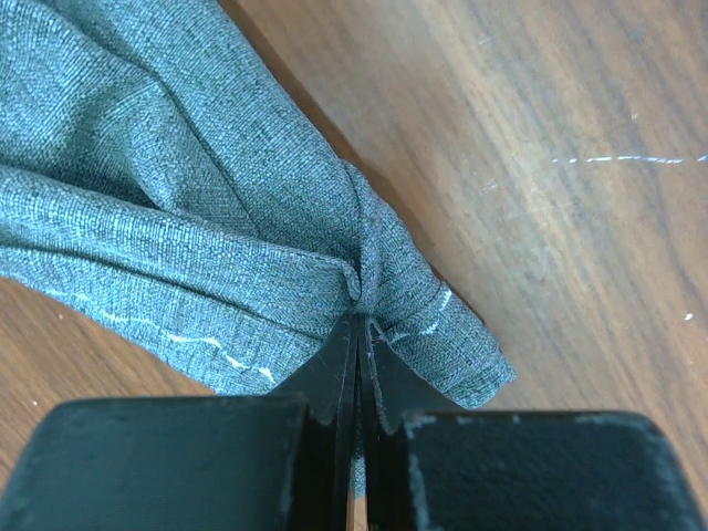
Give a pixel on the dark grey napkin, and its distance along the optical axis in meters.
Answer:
(167, 221), 0.123 meters

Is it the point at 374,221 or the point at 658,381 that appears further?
the point at 658,381

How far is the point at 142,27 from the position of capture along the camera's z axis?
120 millimetres

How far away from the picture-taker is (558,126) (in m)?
0.13

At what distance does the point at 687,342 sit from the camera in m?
0.15

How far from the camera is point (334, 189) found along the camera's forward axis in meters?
0.13

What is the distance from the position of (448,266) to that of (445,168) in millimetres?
33

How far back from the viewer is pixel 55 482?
0.099 feet

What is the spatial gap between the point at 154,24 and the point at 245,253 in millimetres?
68

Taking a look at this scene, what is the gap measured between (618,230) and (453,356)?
0.219 feet

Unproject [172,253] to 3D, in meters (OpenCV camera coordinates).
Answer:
(-0.056, -0.005, 0.128)

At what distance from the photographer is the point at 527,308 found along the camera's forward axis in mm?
150

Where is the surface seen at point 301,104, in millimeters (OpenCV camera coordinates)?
(-19, -53, 137)

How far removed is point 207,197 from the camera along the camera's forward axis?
0.13 m

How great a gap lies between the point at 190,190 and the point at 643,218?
14.0cm

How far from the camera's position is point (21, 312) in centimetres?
17.4
